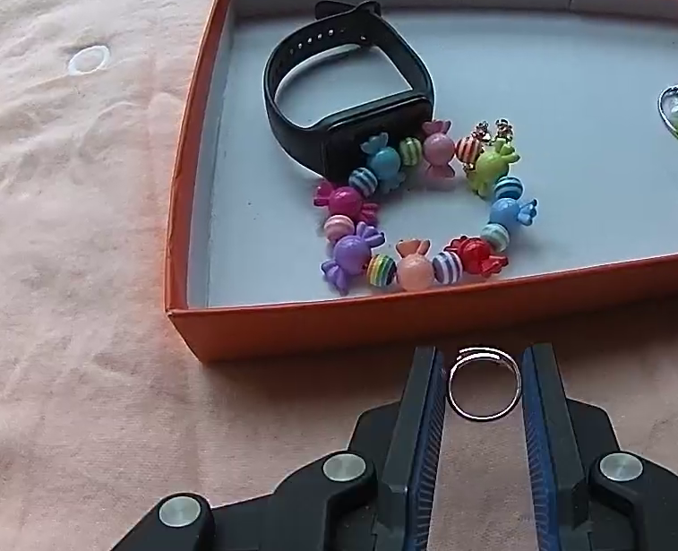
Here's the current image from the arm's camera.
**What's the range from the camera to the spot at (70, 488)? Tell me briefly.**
The spot at (70, 488) appears at a camera distance of 13.9 cm.

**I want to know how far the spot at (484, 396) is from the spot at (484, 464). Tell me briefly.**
The spot at (484, 396) and the spot at (484, 464) sit about 2.0 cm from each other.

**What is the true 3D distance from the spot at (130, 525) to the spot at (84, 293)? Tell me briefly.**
Going straight from the spot at (130, 525) to the spot at (84, 293) covers 7.7 cm.

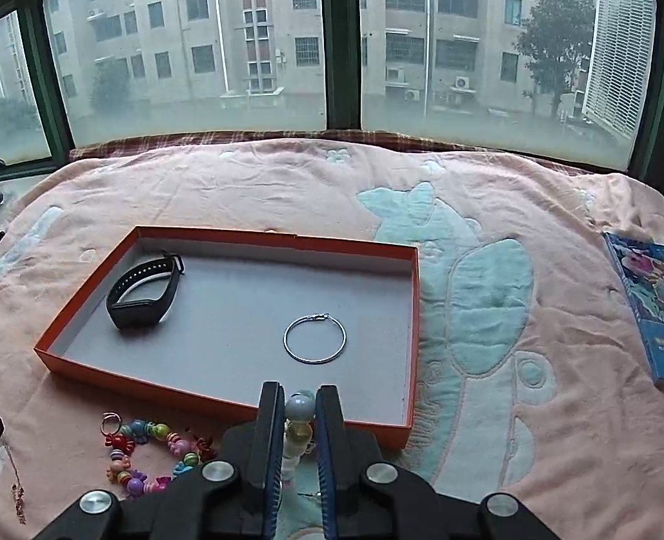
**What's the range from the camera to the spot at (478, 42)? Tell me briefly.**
The spot at (478, 42) appears at a camera distance of 54.3 cm.

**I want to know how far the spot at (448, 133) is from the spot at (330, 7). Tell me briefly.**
The spot at (448, 133) and the spot at (330, 7) sit about 29.2 cm from each other.

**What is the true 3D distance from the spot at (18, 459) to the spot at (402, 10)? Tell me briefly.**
Going straight from the spot at (18, 459) to the spot at (402, 10) covers 72.9 cm.

